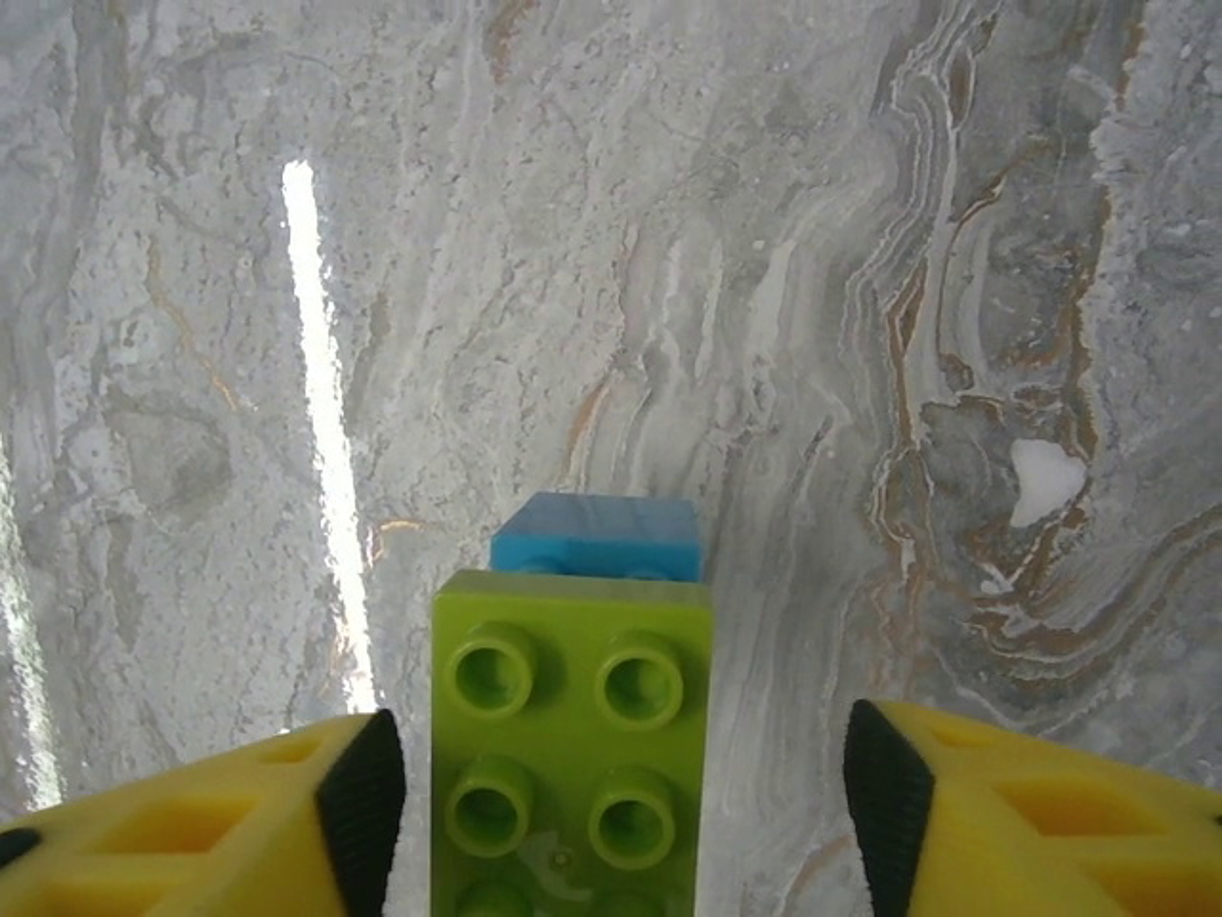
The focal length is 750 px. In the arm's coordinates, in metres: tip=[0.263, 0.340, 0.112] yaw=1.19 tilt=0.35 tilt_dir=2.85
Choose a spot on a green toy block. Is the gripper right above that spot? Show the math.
Green toy block: pixel (573, 765)
Where the gripper would land: (622, 741)
Offset right in the picture ≈ -0.005 m
Offset up in the picture ≈ 0.002 m
Picture right, in the arm's axes = (cos(yaw), sin(yaw)) = (cos(1.19), sin(1.19)) = (0.372, 0.928)
Picture up, in the arm's axes = (-sin(yaw), cos(yaw)) = (-0.928, 0.372)
Move = offset right × picture right + offset up × picture up = -0.005 × (0.372, 0.928) + 0.002 × (-0.928, 0.372) = (-0.004, -0.004) m
Target = tip + move = (0.263, 0.340) + (-0.004, -0.004) = (0.259, 0.336) m
Distance to move = √((-0.004)² + (-0.004)²) = 0.006 m
Lined up (within 0.02 m)? 0.006 < 0.02, so yes
